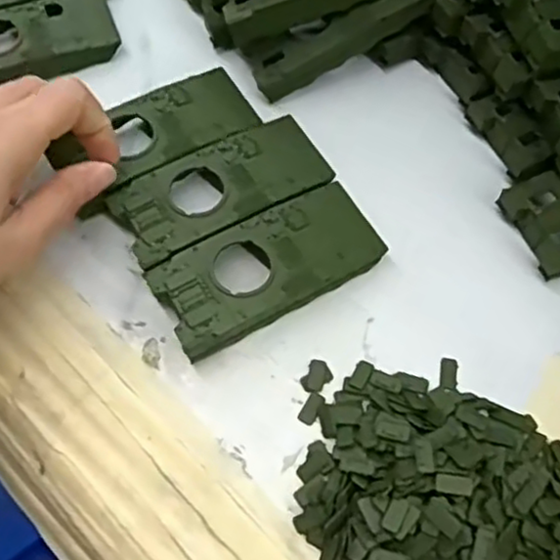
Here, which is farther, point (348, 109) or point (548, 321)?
point (348, 109)

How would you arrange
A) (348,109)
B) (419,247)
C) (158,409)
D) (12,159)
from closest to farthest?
(12,159)
(158,409)
(419,247)
(348,109)

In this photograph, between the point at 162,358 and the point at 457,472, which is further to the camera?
the point at 162,358

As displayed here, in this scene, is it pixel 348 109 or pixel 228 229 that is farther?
pixel 348 109

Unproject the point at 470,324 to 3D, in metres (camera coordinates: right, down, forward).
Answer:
(0.087, 0.021, 0.319)

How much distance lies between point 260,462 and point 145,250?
108 millimetres

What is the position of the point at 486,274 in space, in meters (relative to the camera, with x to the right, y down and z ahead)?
(0.098, -0.003, 0.330)

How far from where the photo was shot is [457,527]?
0.27 metres

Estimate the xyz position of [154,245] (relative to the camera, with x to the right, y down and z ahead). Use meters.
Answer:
(-0.058, -0.016, 0.316)

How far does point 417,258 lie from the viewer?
334mm

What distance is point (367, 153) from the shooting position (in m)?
0.37

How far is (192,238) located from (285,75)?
10.6 centimetres

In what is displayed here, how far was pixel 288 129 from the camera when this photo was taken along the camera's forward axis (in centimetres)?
35.5

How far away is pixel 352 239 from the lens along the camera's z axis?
0.32 m

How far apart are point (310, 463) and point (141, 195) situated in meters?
0.15

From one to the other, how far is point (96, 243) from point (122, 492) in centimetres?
12.2

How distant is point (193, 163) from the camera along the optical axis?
33.8cm

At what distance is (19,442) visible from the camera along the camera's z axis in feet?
0.97

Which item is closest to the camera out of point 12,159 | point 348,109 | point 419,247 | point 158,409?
point 12,159

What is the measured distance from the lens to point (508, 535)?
270mm

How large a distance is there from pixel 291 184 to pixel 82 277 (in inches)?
4.37

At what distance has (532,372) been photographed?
305mm

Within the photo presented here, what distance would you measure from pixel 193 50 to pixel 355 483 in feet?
0.83
